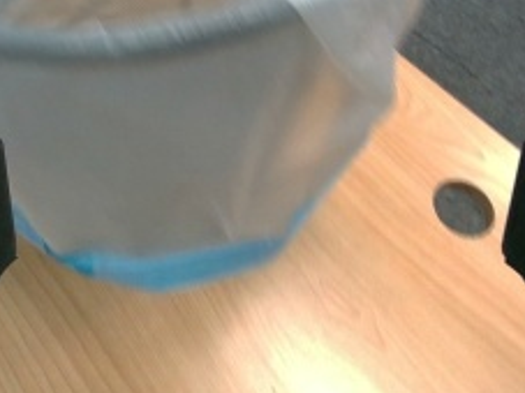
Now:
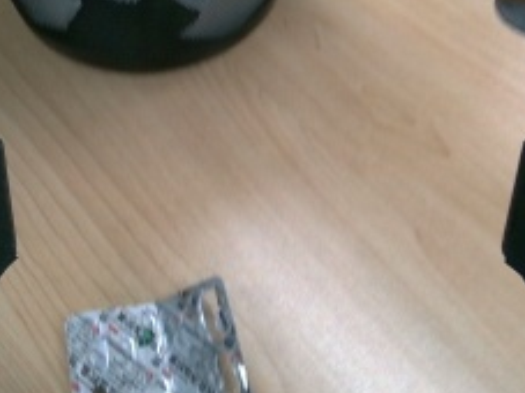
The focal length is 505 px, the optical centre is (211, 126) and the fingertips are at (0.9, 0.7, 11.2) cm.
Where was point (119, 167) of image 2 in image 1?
[118, 351]
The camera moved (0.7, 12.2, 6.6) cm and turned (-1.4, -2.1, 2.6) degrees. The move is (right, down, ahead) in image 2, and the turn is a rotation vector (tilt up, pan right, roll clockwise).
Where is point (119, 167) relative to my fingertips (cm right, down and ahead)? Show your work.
Same point in image 1: (118, 351)
Lens distortion: small
Without the rotation = (118, 351) rotated by (1.4, 2.1, -2.6) degrees = (148, 339)
Disparity in y = 339 - 167 = 172 px
Pixels from centre = 339 - 126 = 213 px
Depth = (focal length · move down - pixels from centre · move ahead) / disparity = (505 · 12.2 - 213 · 6.6) / 172 = (6161 - 1405.8) / 172 = 4755.2 / 172 = 27.6 cm
Right of the camera = (x - centre x) · depth / focal length = (119 - 211) · 27.6 / 505 = -5.0 cm
Down from the camera = (y - centre y) · depth / focal length = (167 - 126) · 27.6 / 505 = 2.2 cm
Offset = (right, down, depth) - fingertips = (-5.0, 2.2, 27.6) - (0.9, 0.7, 11.2) = (-5.9, 1.5, 16.4) cm
Would closing now pinch that exact spot? no
